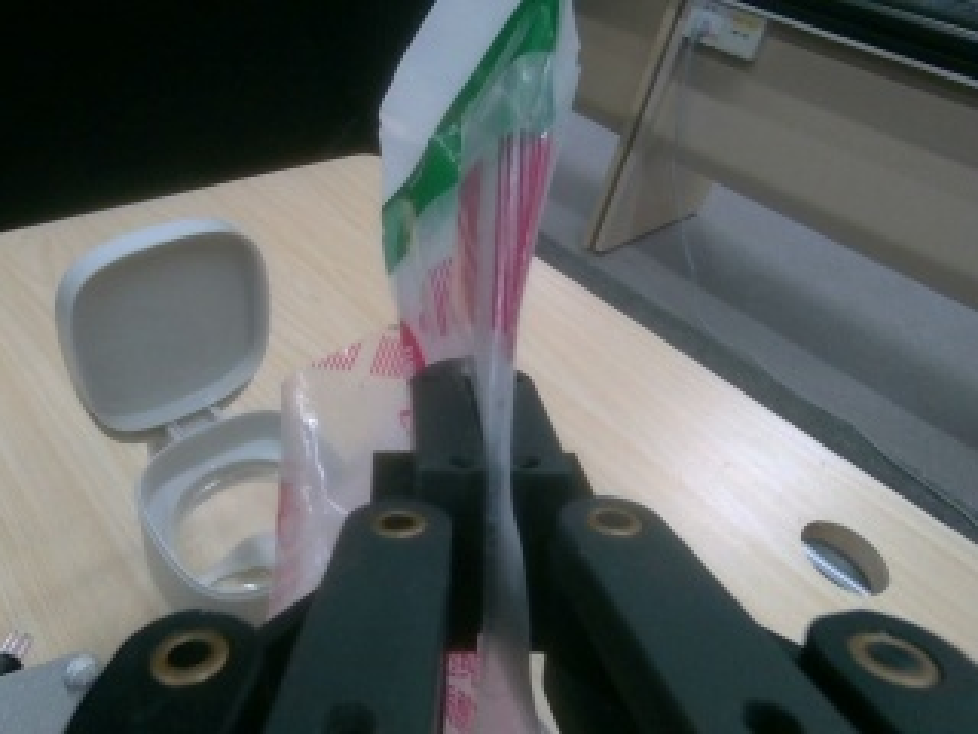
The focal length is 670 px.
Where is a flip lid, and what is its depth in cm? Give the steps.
Pixel: (163, 298)
Edge pixels: (68, 361), (264, 284)
Size in pixels = √((264 - 68)² + (361 - 284)²) = 211 px
Physical size ≈ 7.4 cm
Depth = focal length × physical size / size in pixels = 670 × 7.4 / 211 = 23.5 cm
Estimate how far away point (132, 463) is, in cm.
36.3
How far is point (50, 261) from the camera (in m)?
0.483
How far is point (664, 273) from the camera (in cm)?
183.8
